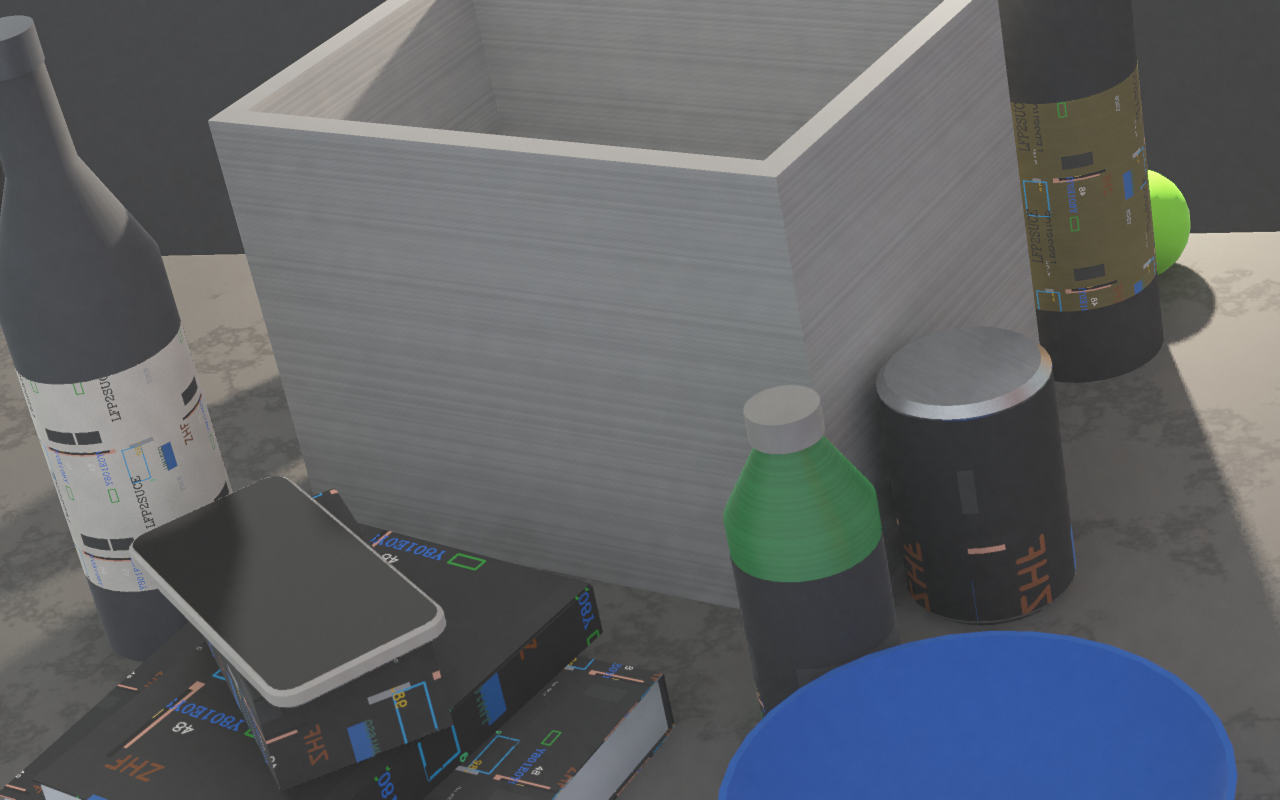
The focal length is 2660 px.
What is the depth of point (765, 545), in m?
1.03
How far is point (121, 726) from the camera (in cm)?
109.4
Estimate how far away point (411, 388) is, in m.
1.23
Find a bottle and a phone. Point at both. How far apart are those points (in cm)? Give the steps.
Bottle: at (804, 549), depth ~ 102.2 cm
Phone: at (286, 591), depth ~ 105.8 cm
Difference across the image ~ 20.5 cm
Depth difference = 105.8 - 102.2 = 3.6 cm
Total distance = sqrt(difference across the image**2 + depth difference**2) = sqrt(20.5**2 + 3.6**2) = 20.8 cm
